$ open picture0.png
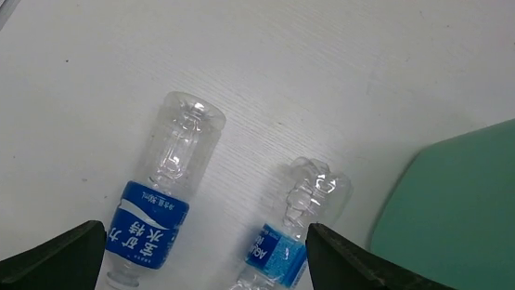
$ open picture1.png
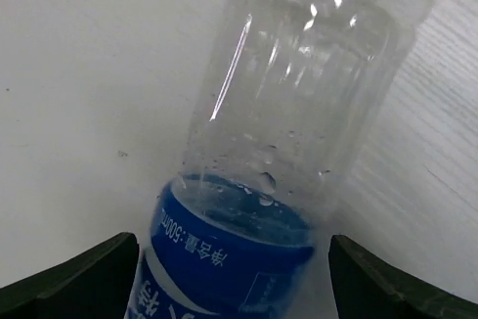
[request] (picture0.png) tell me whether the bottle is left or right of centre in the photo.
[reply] left
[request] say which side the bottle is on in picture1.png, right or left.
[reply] right
